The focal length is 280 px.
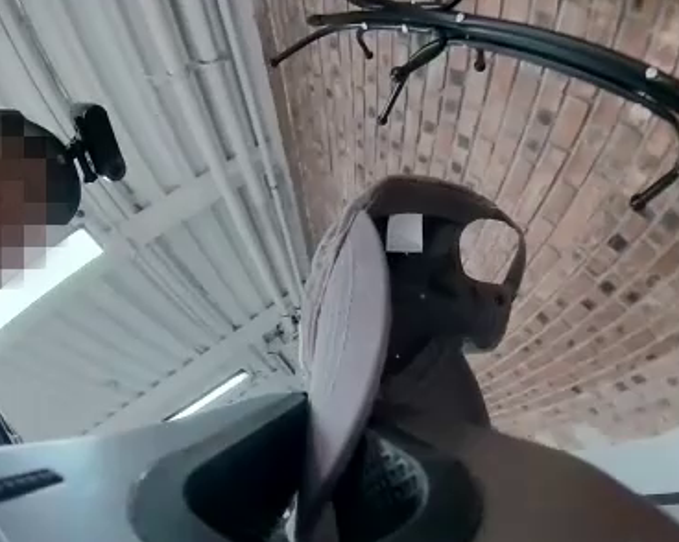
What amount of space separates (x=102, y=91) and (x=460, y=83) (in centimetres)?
166.4

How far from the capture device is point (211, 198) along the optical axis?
184.7 centimetres

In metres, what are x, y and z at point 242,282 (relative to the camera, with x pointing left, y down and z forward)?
(1.024, 0.136, 2.846)

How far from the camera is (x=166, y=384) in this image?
9.728ft

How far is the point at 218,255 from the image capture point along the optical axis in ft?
7.769

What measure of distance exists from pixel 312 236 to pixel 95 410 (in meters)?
3.182

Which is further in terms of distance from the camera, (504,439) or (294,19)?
(294,19)

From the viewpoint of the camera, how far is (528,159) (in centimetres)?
60.4

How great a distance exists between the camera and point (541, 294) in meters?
0.807

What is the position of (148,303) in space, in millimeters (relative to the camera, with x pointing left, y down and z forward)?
(1658, 305, 2120)

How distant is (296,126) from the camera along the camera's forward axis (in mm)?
1374

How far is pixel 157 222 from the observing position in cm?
166.6

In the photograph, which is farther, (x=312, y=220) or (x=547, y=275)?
(x=312, y=220)

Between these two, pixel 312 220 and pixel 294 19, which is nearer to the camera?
pixel 294 19

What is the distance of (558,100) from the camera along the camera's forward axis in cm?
46.1

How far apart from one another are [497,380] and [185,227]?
7.429ft

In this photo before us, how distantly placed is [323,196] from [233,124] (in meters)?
0.659

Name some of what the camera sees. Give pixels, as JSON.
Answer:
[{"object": "brim", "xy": [345, 323]}]
